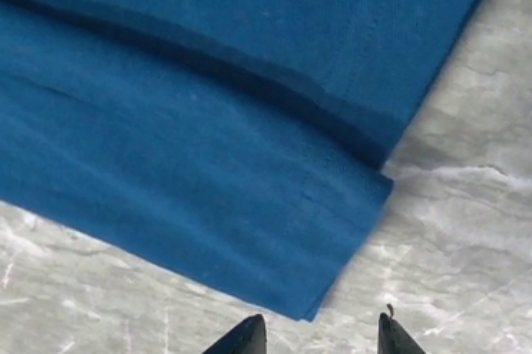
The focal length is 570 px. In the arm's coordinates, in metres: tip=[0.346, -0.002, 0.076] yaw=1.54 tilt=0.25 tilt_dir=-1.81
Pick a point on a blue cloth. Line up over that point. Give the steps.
Blue cloth: at (192, 91)
Spot straight below the gripper: (361, 206)
Error right in the picture ≈ -0.053 m
Error up in the picture ≈ 0.031 m
Picture right, in the arm's axes = (cos(yaw), sin(yaw)) = (cos(1.54), sin(1.54)) = (0.031, 1.000)
Picture up, in the arm's axes = (-sin(yaw), cos(yaw)) = (-1.000, 0.031)
Move = error right * picture right + error up * picture up = -0.053 * (0.031, 1.000) + 0.031 * (-1.000, 0.031) = (-0.033, -0.052) m
Goal = tip + move = (0.346, -0.002) + (-0.033, -0.052) = (0.313, -0.054) m
Distance to move = sqrt((-0.033)^2 + (-0.052)^2) = 0.062 m
Lined up before the move (within 0.02 m)? 0.062 >= 0.02, so no
